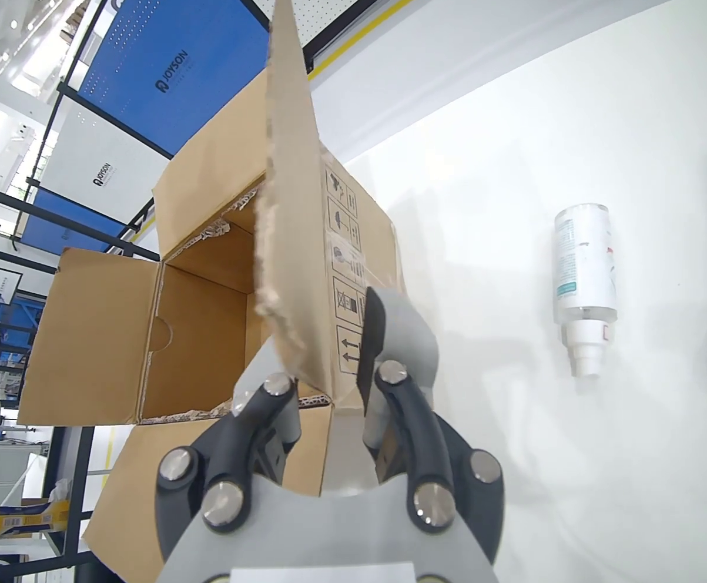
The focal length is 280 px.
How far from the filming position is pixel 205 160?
13.91 inches

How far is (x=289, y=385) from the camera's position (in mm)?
88

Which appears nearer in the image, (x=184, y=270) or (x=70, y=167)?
(x=184, y=270)

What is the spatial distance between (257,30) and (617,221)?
2.507 meters

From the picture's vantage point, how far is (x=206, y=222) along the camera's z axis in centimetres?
34.1

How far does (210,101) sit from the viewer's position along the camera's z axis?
86.78 inches

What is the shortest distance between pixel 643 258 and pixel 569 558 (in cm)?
24.1

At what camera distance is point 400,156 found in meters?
0.409

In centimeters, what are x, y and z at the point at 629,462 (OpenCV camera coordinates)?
(20.3, 12.6, 19.8)

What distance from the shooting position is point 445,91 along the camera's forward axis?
1272mm

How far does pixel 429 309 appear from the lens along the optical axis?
1.061ft

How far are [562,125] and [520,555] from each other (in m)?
0.403

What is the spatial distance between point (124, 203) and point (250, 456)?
4.024 metres

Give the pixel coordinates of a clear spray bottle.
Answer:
(582, 275)

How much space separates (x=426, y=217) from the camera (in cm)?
35.8

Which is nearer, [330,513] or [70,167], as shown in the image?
[330,513]

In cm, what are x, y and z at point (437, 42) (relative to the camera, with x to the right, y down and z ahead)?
(42.7, -126.4, 139.8)

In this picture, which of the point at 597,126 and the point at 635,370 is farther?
the point at 597,126
